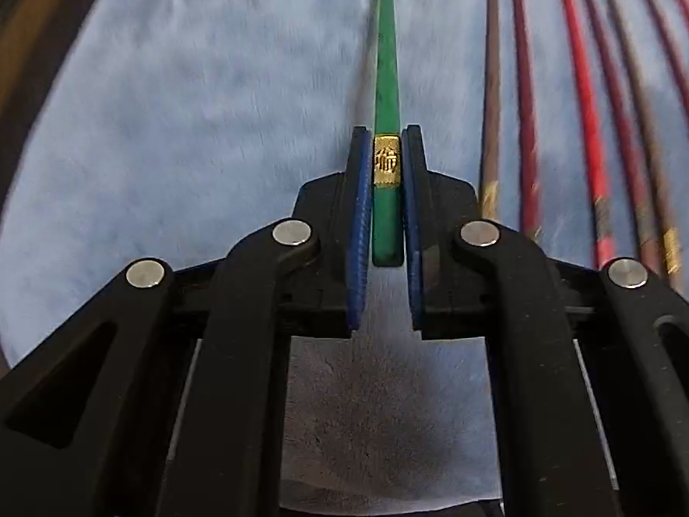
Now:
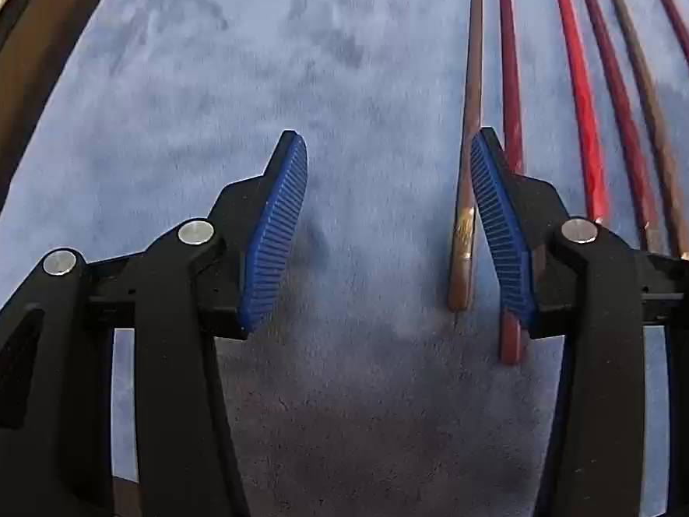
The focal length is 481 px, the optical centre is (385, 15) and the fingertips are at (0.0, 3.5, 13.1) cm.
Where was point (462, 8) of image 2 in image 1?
[479, 3]
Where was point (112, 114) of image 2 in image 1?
[141, 83]
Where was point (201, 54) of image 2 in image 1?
[233, 27]
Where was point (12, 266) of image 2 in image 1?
[31, 240]
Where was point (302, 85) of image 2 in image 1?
[337, 65]
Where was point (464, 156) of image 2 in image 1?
[486, 138]
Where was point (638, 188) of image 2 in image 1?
[630, 175]
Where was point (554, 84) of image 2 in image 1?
[560, 79]
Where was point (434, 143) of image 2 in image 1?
[459, 125]
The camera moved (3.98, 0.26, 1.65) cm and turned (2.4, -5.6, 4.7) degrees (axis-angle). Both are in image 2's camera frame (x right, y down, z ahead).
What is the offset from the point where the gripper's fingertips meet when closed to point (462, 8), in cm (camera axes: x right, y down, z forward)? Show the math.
In image 1: (479, 3)
Lens distortion: small
Corrected for the turn = (479, 3) rotated by (-2.4, 5.6, -4.7) degrees = (528, 13)
Parallax in x = 528 - 462 = 66 px
Pixels from centre = 528 - 385 = 143 px
Depth = (focal length * move right - pixels from centre * move ahead) / parallax = (481 * 3.98 - 143 * 1.65) / 66 = (1914.38 - 235.95) / 66 = 1678.43 / 66 = 25.4 cm
Right of the camera = (x - centre x) * depth / focal length = (462 - 385) * 25.4 / 481 = 4.1 cm
Down from the camera = (y - centre y) * depth / focal length = (8 - 15) * 25.4 / 481 = -0.4 cm
Offset = (right, down, depth) - fingertips = (4.1, -0.4, 25.4) - (0.0, 3.5, 13.1) = (4.1, -3.9, 12.3) cm
Is that point where the fingertips would close? no
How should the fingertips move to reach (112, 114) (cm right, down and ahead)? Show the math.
In image 1: (141, 83)
Lens distortion: too large to triangulate
Estimated depth ≈ 20.9 cm
Right of the camera ≈ -13.7 cm
Down from the camera ≈ 5.0 cm
Offset = (right, down, depth) - fingertips = (-13.7, 5.0, 20.9) - (0.0, 3.5, 13.1) = (-13.7, 1.5, 7.8) cm
Is that point where the fingertips would close? no
